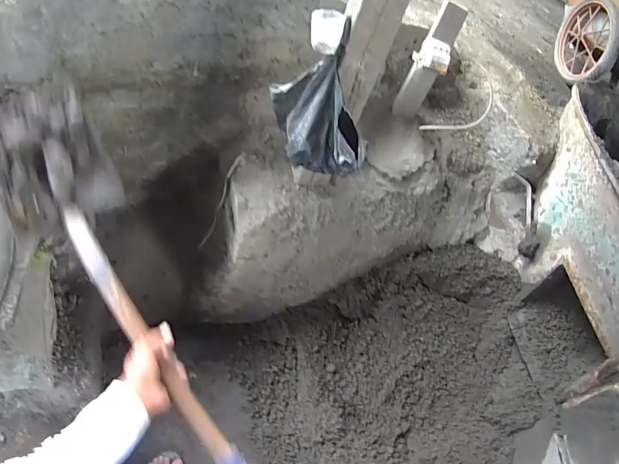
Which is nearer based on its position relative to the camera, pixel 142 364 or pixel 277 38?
pixel 142 364

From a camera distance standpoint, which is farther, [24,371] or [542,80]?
[542,80]

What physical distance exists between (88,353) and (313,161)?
3.143ft

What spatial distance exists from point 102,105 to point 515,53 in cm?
174.5

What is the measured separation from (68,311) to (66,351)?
0.492ft

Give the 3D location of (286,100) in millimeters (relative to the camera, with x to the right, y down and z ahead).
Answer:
(-51, -318, 928)

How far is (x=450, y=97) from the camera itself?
131.2 centimetres

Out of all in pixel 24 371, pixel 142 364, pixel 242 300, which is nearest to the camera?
pixel 142 364

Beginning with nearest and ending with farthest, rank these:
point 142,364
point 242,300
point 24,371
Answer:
point 142,364 < point 24,371 < point 242,300

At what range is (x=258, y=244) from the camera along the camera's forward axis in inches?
45.13

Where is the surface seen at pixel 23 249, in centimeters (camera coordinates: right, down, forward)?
(-73.4, 6.4, 83.7)

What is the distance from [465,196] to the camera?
4.356ft

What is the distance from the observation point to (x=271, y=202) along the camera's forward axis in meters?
1.115

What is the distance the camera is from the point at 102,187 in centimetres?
67.8

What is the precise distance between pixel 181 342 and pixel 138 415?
0.974 metres

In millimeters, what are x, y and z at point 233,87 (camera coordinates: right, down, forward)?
(-222, -433, 1119)

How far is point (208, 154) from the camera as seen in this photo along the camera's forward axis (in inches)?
51.42

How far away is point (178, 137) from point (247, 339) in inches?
30.81

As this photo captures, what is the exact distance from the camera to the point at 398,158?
3.974 ft

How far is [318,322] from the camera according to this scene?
56.43 inches

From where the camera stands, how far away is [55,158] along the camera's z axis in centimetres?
58.5

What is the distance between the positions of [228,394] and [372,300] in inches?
24.92
